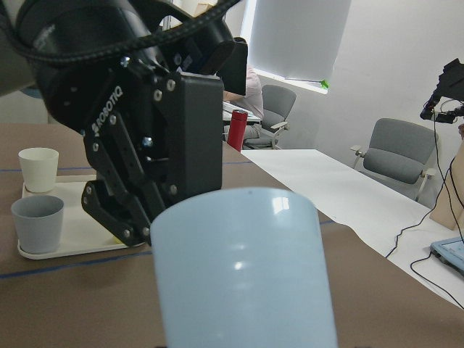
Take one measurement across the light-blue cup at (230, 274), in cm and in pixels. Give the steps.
Real size ≈ 7.1 cm
Opposite edges: (157, 284), (324, 263)
Size in the image = √((324 − 157)² + (284 − 263)²) = 168 px
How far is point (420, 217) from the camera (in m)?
1.247
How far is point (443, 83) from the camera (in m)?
1.206
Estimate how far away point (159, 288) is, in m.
0.142
